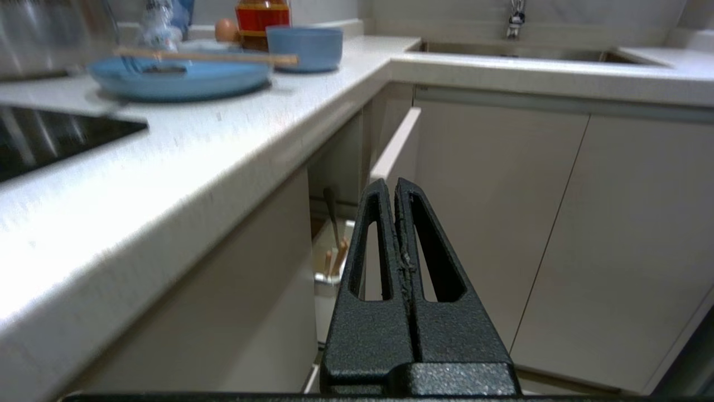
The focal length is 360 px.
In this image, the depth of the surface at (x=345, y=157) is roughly 756 mm.
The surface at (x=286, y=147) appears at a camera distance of 315 mm.
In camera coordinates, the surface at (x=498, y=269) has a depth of 864 mm.
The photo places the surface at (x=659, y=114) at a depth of 609 mm.
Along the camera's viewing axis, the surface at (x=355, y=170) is 767 mm out.
